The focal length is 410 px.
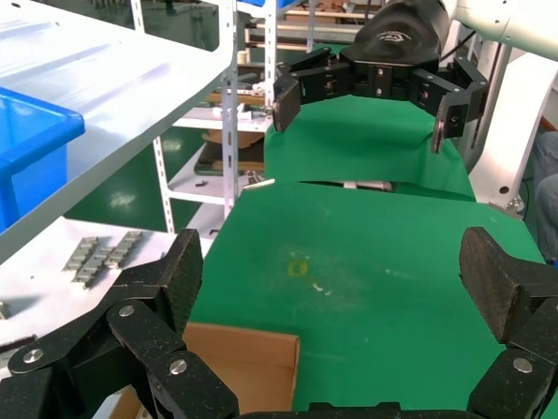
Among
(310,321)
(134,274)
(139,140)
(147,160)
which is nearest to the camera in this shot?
(134,274)

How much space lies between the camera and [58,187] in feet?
1.182

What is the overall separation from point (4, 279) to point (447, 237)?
2.895ft

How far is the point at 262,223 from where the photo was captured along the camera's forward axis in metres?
0.808

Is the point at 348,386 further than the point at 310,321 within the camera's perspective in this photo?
No

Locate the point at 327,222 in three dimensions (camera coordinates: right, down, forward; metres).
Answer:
(0.098, 0.026, 0.818)

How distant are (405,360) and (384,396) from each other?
2.62 inches

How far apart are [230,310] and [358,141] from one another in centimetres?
91.9

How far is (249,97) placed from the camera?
1.549 meters

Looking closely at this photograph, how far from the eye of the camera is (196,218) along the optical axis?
1951 mm

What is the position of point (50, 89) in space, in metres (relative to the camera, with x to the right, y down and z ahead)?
(-0.303, -0.159, 0.555)

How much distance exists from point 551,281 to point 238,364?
47.6 centimetres

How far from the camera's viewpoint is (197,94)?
0.599 m

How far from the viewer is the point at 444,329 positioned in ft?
1.941

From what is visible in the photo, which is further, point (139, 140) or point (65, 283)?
point (65, 283)

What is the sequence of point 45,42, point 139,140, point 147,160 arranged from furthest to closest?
point 147,160 > point 45,42 > point 139,140

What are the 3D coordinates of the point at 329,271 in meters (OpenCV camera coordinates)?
(0.086, 0.106, 0.696)

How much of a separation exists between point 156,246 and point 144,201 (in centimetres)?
143.8

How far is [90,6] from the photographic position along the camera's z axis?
16.033ft

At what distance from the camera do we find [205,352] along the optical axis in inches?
21.48

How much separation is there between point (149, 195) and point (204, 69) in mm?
1755

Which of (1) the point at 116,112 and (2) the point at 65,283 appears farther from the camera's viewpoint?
(2) the point at 65,283

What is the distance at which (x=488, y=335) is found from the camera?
0.582m
